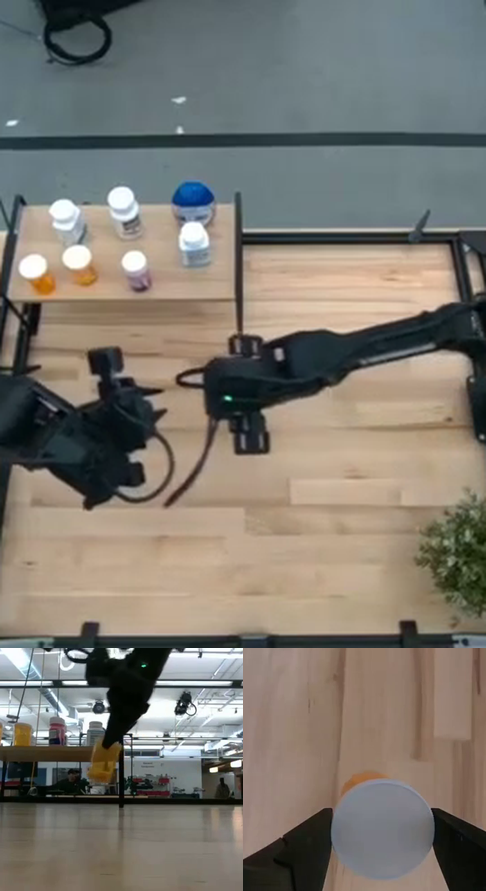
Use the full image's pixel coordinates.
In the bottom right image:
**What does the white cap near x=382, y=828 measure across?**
Close to 44 mm.

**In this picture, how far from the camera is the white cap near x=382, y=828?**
The white cap near x=382, y=828 sits about 97 mm away.

